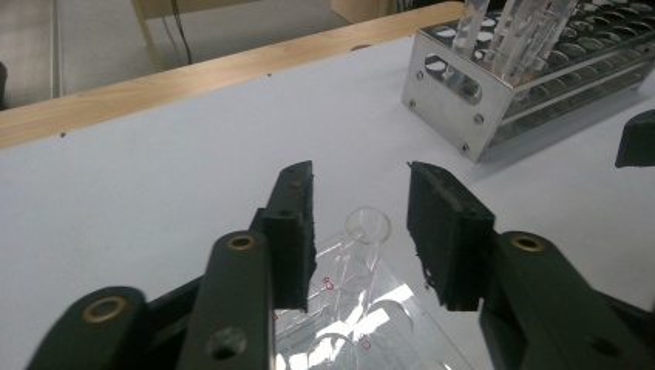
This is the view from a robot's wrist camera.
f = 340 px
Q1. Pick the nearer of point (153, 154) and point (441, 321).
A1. Point (441, 321).

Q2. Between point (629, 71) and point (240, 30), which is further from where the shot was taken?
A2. Point (240, 30).

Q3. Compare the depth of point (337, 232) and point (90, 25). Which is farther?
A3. Point (90, 25).

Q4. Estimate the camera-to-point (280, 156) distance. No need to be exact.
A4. Approx. 28 cm.

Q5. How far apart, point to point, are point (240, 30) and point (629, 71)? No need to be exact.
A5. Approx. 204 cm.

